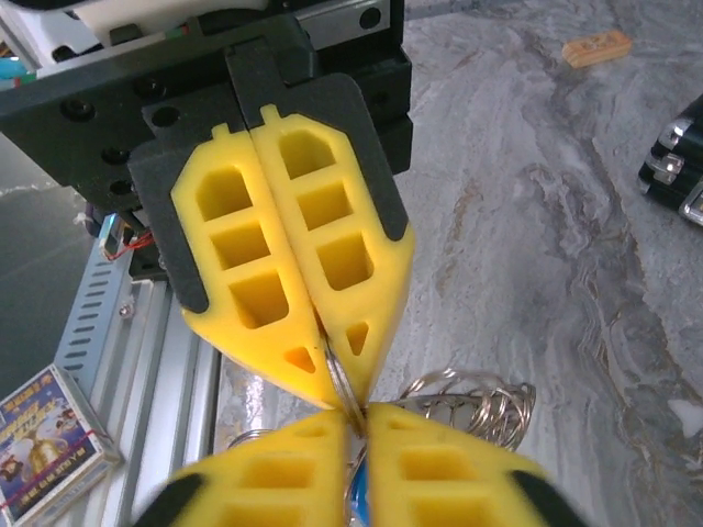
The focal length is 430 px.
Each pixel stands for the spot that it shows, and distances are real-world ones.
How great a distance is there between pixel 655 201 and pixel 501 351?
188 mm

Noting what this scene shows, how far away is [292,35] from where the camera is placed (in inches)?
3.89

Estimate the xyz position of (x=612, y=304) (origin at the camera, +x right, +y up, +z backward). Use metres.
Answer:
(0.181, -0.028, -0.297)

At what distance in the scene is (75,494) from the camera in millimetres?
263

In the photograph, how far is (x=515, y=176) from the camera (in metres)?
0.378

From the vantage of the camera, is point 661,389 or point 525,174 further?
point 525,174

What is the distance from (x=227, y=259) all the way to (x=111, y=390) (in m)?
0.279

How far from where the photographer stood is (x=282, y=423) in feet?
0.919

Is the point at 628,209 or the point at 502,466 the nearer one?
the point at 502,466

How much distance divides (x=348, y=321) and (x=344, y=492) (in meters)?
0.034

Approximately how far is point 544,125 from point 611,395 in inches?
10.31

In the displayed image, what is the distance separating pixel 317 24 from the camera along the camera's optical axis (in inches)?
4.42

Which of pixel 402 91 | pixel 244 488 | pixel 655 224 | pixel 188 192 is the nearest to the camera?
pixel 244 488

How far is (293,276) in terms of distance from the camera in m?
0.089

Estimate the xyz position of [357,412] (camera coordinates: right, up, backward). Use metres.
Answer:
(0.001, -0.030, -0.088)

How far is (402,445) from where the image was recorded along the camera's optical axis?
0.235 feet

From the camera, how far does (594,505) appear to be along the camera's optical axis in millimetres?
232
